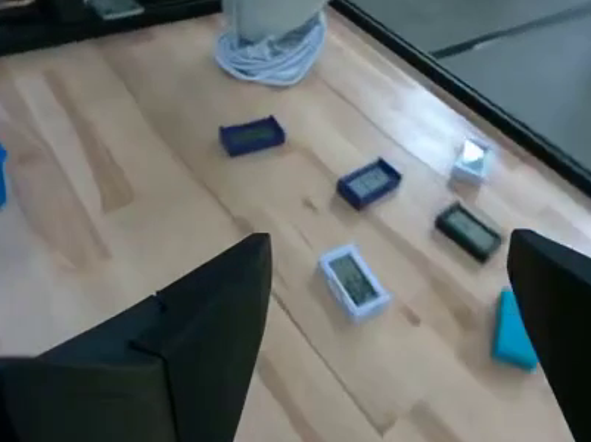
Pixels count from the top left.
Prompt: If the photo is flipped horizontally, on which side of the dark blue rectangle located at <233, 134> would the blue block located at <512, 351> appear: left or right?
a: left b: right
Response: a

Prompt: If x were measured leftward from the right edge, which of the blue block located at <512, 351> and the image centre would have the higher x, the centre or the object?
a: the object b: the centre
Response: b

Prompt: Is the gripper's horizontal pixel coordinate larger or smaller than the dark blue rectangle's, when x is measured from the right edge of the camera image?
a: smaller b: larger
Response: a

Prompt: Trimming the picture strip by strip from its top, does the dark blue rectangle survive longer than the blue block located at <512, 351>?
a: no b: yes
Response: a

